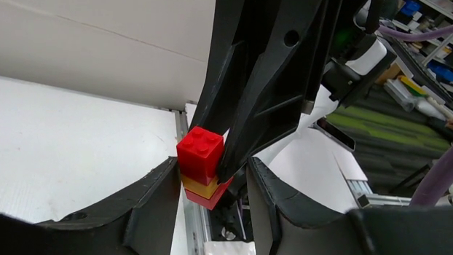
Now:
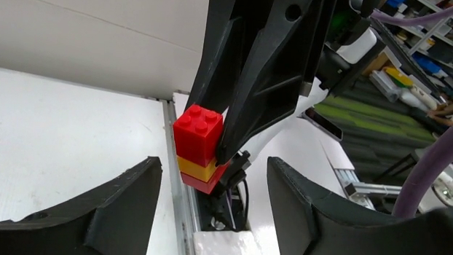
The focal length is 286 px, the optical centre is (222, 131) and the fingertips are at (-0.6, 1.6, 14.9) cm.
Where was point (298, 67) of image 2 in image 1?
[299, 87]
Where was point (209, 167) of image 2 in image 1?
[210, 185]
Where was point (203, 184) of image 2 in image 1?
[206, 201]
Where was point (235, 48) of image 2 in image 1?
[240, 69]
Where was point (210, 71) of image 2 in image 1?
[213, 93]
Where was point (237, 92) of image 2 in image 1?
[238, 113]
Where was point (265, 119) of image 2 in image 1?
[267, 137]
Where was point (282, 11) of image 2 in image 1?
[281, 37]
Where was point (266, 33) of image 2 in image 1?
[265, 58]
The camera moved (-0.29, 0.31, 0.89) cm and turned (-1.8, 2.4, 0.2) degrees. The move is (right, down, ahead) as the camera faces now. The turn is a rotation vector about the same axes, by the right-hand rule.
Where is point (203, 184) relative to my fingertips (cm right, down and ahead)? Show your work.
Match in image 1: (206, 201)
Lens distortion: small
Without the rotation = (206, 201) rotated by (1.8, -2.4, -0.2) degrees = (194, 192)
Disparity in x = 194 - 203 = -9 px, too small to triangulate
Depth ~ 13.7 cm
Right of the camera = (x - centre x) * depth / focal length = (203 - 222) * 13.7 / 286 = -0.9 cm
Down from the camera = (y - centre y) * depth / focal length = (184 - 131) * 13.7 / 286 = 2.5 cm
Offset = (right, down, depth) - fingertips = (-0.9, 2.5, 13.7) - (-0.6, 1.6, 14.9) = (-0.3, 0.9, -1.2) cm
Is that point where the fingertips would close? yes
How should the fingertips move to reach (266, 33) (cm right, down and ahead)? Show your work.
Match in image 1: (265, 58)
Lens distortion: too large to triangulate
Depth ~ 13.8 cm
Right of the camera = (x - centre x) * depth / focal length = (266 - 222) * 13.8 / 286 = 2.1 cm
Down from the camera = (y - centre y) * depth / focal length = (33 - 131) * 13.8 / 286 = -4.7 cm
Offset = (right, down, depth) - fingertips = (2.1, -4.7, 13.8) - (-0.6, 1.6, 14.9) = (2.7, -6.3, -1.1) cm
Is that point where the fingertips would close? no
